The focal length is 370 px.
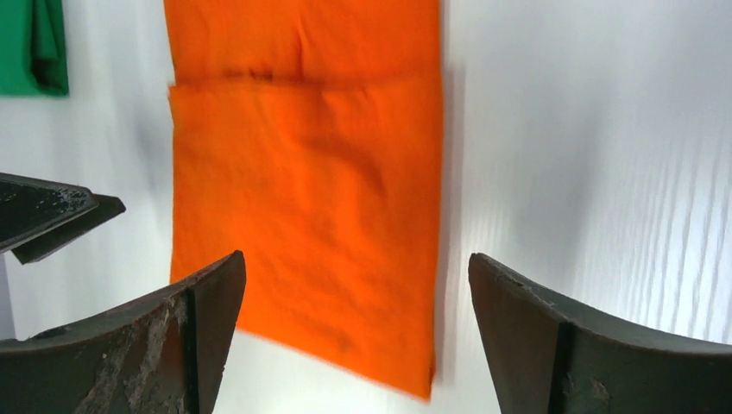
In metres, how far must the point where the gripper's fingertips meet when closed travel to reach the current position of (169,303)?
0.073

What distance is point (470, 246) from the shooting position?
0.649ft

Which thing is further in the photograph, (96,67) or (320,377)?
(96,67)

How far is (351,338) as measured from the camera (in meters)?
0.237

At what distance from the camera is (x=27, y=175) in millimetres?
479

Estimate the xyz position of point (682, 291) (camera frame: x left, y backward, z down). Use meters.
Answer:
(-0.132, -0.154, 0.034)

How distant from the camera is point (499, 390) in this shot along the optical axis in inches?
4.59

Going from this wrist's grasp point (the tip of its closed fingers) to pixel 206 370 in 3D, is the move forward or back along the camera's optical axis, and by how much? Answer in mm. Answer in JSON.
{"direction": "back", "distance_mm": 38}

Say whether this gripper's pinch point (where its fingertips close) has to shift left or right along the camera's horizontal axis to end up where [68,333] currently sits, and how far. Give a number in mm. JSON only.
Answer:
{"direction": "left", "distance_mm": 55}

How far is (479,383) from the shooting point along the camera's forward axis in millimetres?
205

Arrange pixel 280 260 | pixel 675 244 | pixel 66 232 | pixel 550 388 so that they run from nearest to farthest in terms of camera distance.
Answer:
pixel 550 388
pixel 675 244
pixel 280 260
pixel 66 232

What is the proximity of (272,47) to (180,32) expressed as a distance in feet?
0.327

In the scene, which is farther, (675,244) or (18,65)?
(18,65)

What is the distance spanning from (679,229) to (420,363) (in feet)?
0.461

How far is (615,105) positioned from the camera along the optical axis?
0.158 metres

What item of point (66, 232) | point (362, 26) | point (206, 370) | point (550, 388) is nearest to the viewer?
point (550, 388)

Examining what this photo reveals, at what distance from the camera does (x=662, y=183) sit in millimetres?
153

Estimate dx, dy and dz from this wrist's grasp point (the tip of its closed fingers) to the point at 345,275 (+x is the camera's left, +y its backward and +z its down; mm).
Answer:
(9, -86, 21)

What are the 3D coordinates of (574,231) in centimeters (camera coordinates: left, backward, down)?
(-9.7, -17.2, 1.0)

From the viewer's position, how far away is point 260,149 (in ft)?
0.840

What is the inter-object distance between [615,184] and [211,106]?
0.853 ft

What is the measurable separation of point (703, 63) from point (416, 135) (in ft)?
0.393

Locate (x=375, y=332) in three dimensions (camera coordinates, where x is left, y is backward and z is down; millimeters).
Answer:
(-6, -230, 76)

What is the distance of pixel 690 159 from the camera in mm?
148

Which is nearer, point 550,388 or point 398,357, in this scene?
point 550,388

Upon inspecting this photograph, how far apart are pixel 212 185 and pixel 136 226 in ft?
0.448

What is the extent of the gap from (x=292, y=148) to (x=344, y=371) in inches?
6.00
